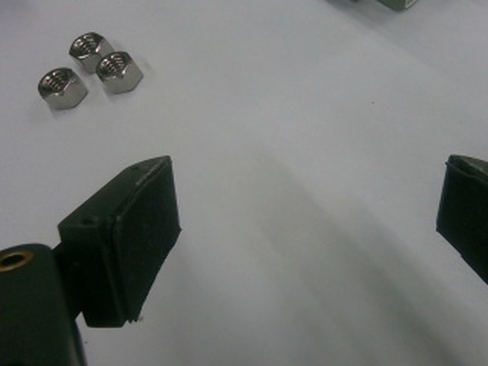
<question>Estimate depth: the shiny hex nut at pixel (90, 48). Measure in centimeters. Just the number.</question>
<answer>19</answer>
